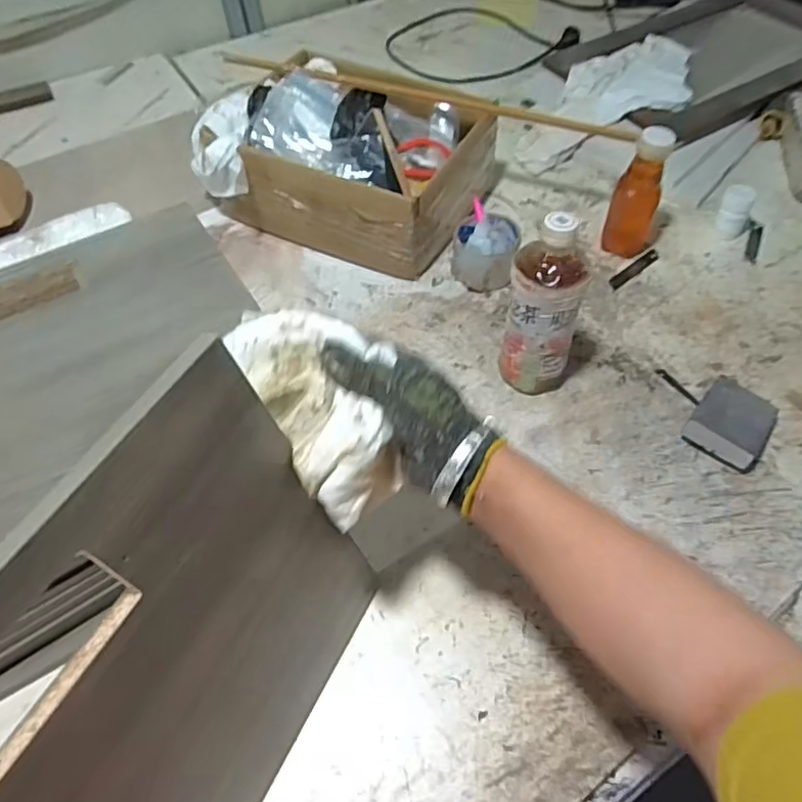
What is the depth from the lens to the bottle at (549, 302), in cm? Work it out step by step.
Opposite edges: (567, 211), (519, 392)
Physical span across the view ~ 18.7 cm
Apparent span = sqrt((567 - 519)**2 + (392 - 211)**2) = 187 px
Focal length ~ 600 px
Depth = focal length * physical span / apparent span = 600 * 18.7 / 187 = 60.0 cm
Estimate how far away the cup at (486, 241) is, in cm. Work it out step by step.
Opposite edges: (495, 212), (473, 292)
Physical span across the view ~ 10.4 cm
Apparent span = sqrt((495 - 473)**2 + (292 - 212)**2) = 83 px
Depth = focal length * physical span / apparent span = 600 * 10.4 / 83 = 75.2 cm
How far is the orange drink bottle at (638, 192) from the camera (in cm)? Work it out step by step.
Opposite edges: (655, 126), (621, 258)
Physical span across the view ~ 17.1 cm
Apparent span = sqrt((655 - 621)**2 + (258 - 126)**2) = 136 px
Depth = focal length * physical span / apparent span = 600 * 17.1 / 136 = 75.4 cm
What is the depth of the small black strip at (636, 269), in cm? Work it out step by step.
Opposite edges: (610, 287), (657, 252)
Physical span across the view ~ 7.8 cm
Apparent span = sqrt((657 - 610)**2 + (287 - 252)**2) = 59 px
Depth = focal length * physical span / apparent span = 600 * 7.8 / 59 = 79.3 cm
